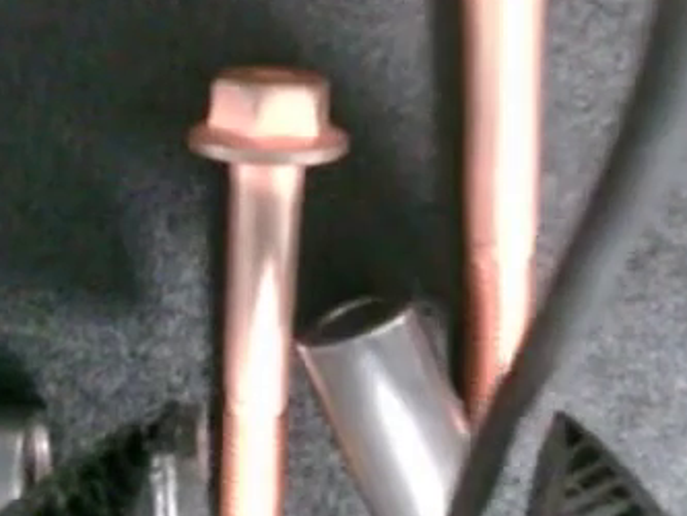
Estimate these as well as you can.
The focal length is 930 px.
what depth is the surface at (456, 389) at
(in inches) Number only.
6.0
Is the surface at (46, 261) less than 10 inches away from where the picture was taken? (Y/N)
Y.
How far away from the viewer does the surface at (399, 277) sit? (in inches) Number only.
5.8
What is the direct line distance between the surface at (531, 91) and the surface at (399, 277)? (in inches) Number only.
1.3
What depth would a depth sensor at the camera report for the surface at (531, 91)? (in inches) Number only.
5.3
Taking depth into account, what's the distance between the surface at (172, 23) and the surface at (483, 48)? (in inches) Number only.
1.8
